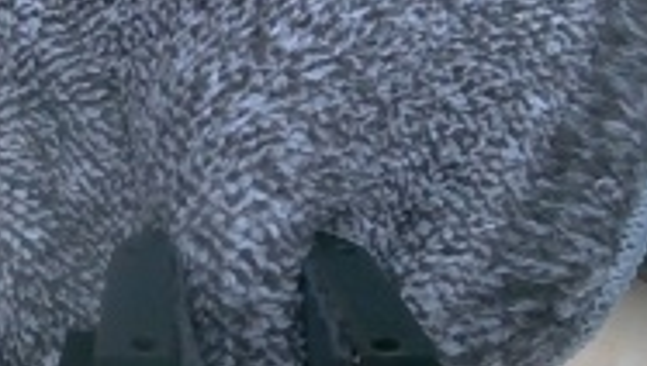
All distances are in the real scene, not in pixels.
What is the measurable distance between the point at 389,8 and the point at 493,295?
4.4 centimetres

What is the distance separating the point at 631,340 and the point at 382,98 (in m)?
0.098

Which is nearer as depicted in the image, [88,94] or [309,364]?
[309,364]

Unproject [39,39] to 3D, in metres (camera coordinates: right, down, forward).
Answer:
(-0.047, -0.024, 0.120)

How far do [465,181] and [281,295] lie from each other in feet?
0.112

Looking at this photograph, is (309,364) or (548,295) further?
(548,295)

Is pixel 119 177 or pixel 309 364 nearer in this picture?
pixel 309 364

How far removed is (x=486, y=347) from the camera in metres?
0.112

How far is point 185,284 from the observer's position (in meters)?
0.096

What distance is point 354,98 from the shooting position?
0.108 m

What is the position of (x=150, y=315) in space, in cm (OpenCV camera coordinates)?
(-1.9, 1.5, 8.0)

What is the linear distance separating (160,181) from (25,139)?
2.8 cm

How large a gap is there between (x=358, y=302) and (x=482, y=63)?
0.155 ft

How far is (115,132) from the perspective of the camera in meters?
0.118

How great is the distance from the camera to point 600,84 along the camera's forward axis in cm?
12.1

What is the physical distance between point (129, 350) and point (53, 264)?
0.043 m

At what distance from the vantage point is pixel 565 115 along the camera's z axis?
118mm

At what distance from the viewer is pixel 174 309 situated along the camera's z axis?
83 millimetres

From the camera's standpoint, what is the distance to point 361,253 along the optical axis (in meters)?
0.097

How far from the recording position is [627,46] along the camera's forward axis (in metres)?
0.125

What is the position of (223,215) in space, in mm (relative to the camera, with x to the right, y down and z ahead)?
(-13, 4, 98)
